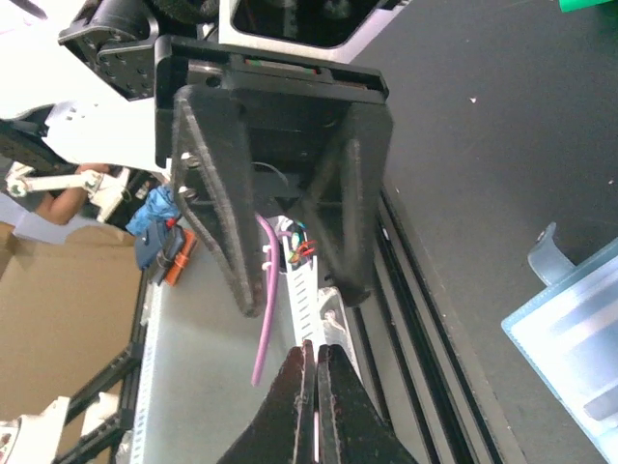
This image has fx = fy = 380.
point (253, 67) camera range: 146 millimetres
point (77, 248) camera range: 3159 millimetres
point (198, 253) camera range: 688 millimetres
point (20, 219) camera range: 3014 millimetres
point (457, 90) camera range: 394 millimetres
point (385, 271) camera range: 362 millimetres
